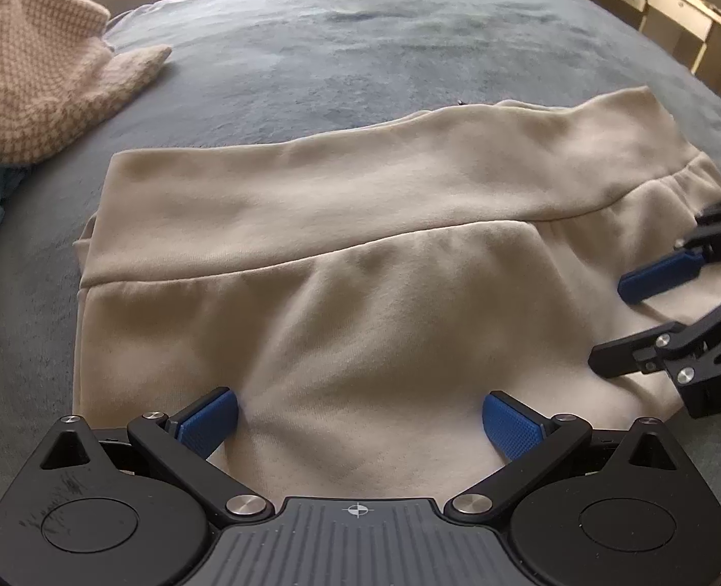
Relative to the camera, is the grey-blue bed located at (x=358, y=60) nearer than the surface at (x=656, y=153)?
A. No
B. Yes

A. No

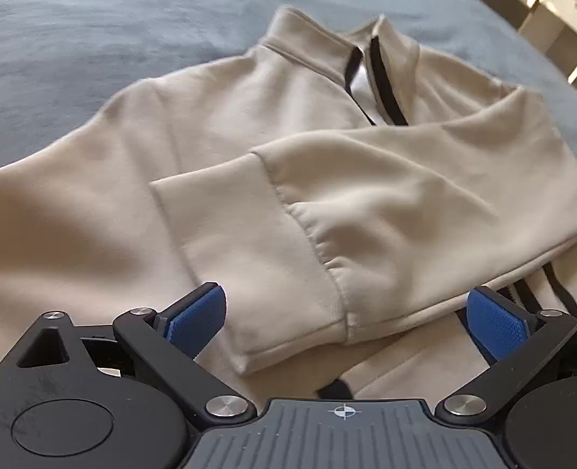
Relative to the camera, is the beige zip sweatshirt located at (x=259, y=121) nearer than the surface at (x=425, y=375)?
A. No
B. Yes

A. No

